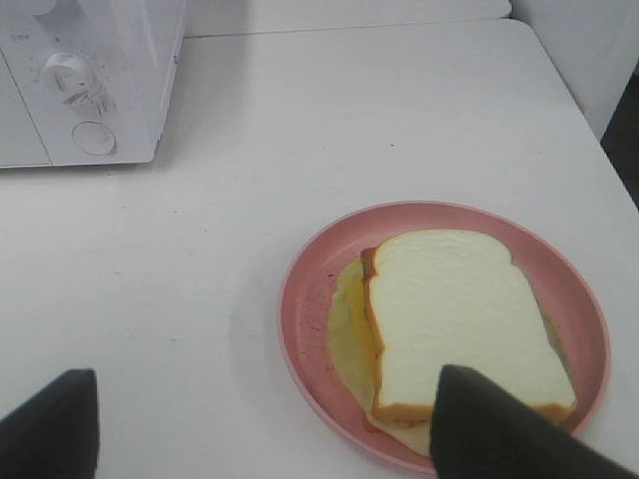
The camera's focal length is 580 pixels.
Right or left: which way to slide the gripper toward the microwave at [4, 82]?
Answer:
Left.
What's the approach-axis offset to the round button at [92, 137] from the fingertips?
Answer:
40.8 cm.
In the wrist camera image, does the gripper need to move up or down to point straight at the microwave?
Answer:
Up.
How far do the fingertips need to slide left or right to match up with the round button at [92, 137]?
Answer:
14.0 cm to the left.
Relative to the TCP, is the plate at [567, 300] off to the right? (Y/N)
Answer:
Y.
